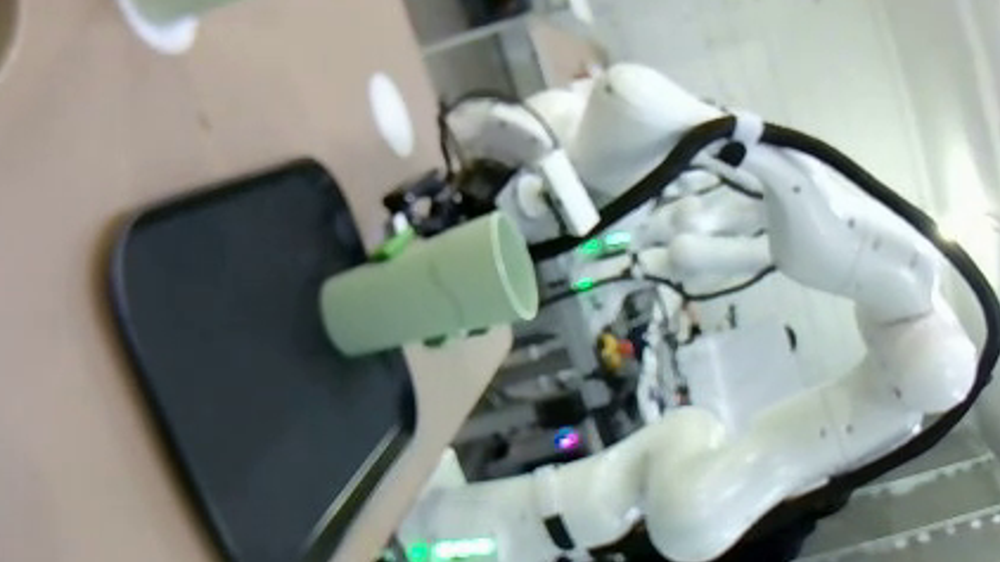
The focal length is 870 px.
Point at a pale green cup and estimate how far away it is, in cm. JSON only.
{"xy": [463, 278], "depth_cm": 64.5}
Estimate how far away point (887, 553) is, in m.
4.400
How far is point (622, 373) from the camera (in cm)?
254.4
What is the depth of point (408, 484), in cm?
75.4
